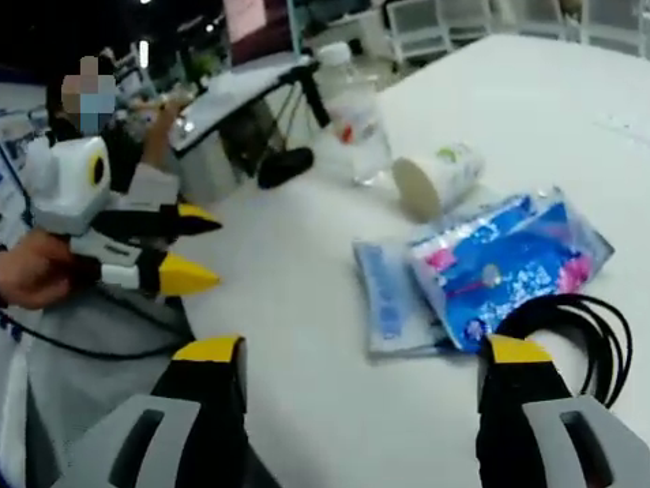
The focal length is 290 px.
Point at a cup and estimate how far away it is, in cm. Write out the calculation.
Pixel: (435, 183)
Opposite edges: (435, 154), (448, 208)
Apparent size = sqrt((448 - 435)^2 + (208 - 154)^2) = 56 px
True size ≈ 5.3 cm
Distance from the camera = focal length * true size / apparent size = 290 * 5.3 / 56 = 27.4 cm
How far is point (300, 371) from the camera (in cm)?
20.9
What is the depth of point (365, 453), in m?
0.146
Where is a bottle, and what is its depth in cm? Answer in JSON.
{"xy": [349, 92], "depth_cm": 29.0}
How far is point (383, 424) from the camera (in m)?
0.159
